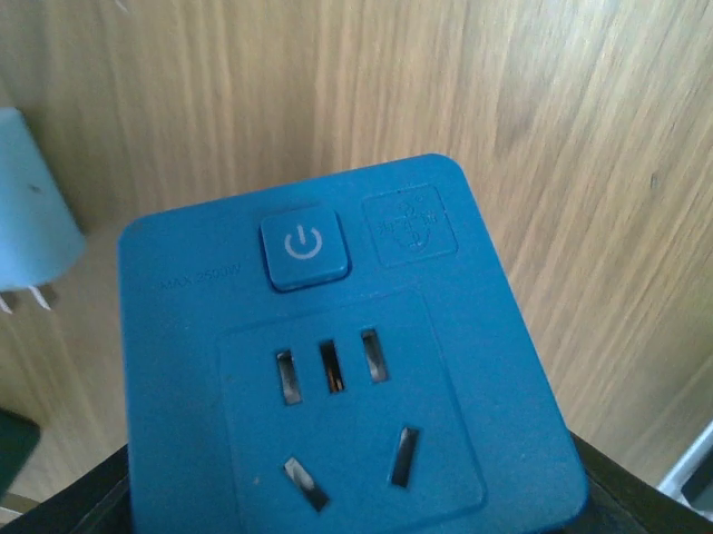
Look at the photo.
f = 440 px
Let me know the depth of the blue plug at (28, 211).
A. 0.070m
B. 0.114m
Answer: B. 0.114m
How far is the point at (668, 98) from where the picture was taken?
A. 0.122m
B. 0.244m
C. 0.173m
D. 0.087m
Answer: A. 0.122m
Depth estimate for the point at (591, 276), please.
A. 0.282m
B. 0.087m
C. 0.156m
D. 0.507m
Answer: C. 0.156m
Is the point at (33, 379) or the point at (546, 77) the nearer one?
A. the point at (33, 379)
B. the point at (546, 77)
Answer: B. the point at (546, 77)
